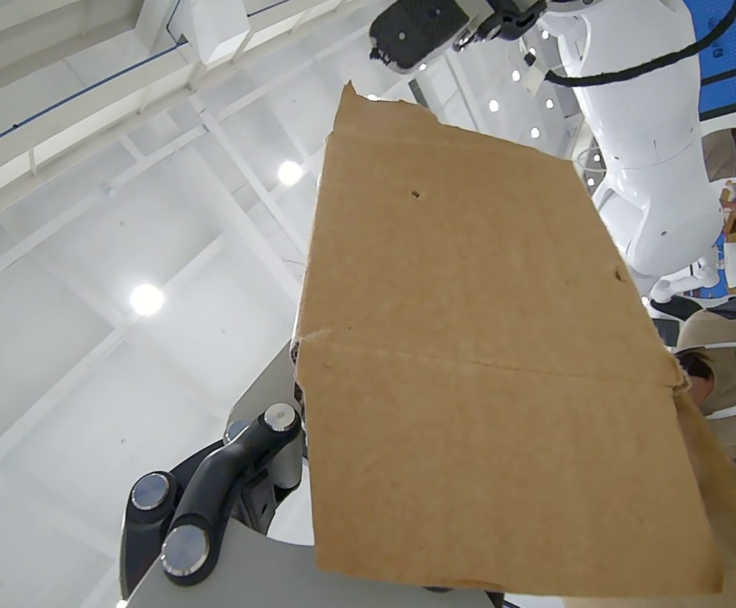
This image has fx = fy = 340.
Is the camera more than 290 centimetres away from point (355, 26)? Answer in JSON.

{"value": true}

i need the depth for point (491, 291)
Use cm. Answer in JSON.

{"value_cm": 8}

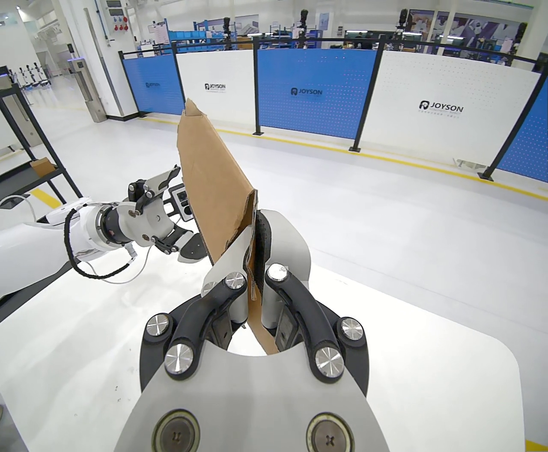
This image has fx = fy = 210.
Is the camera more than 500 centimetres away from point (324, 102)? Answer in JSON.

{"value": false}

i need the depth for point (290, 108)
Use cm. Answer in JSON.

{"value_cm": 249}

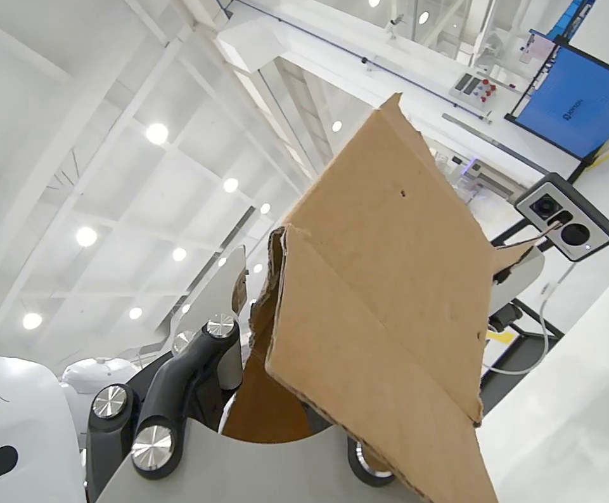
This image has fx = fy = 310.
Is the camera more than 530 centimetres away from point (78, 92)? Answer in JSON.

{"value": false}

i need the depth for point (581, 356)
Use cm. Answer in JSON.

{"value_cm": 45}

